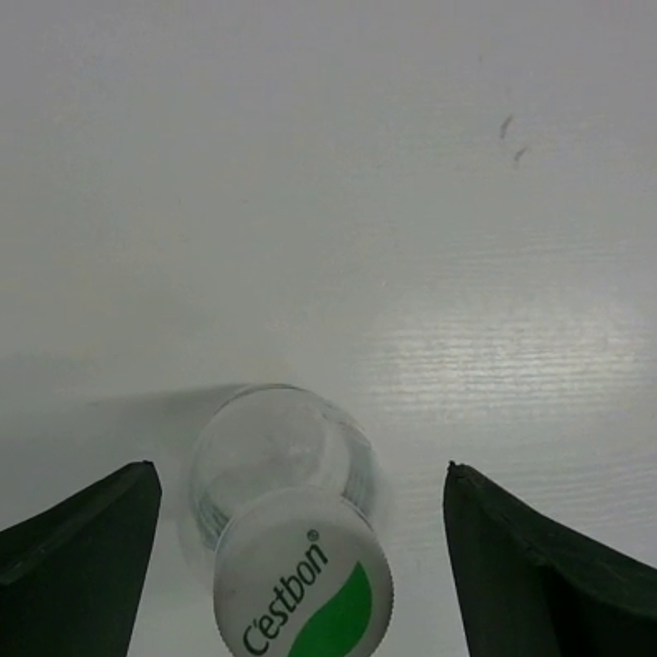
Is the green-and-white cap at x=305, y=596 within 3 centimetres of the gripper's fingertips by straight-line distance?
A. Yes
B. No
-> B. No
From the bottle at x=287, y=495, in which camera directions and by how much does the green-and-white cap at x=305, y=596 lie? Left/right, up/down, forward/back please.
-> right: 0.3 centimetres / down: 1.6 centimetres / back: 0.8 centimetres
